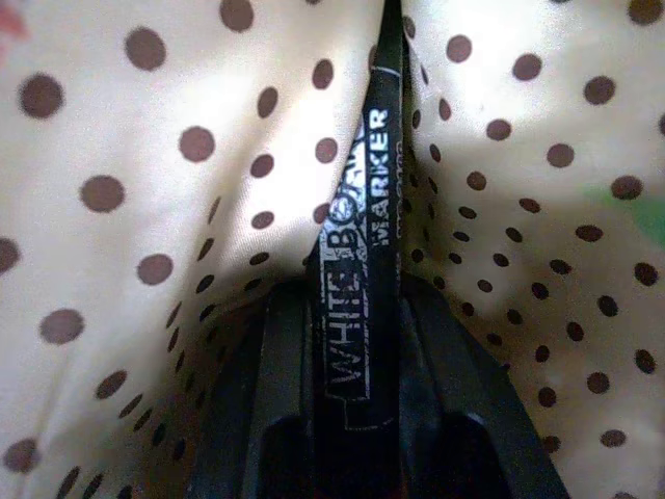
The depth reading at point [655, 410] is 7 cm.
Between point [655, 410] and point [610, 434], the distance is 1 cm.
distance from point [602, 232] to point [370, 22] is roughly 5 cm
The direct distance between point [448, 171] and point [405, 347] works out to 4 cm.
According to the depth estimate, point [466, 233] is 9 cm from the camera.
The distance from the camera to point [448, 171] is 8 cm.
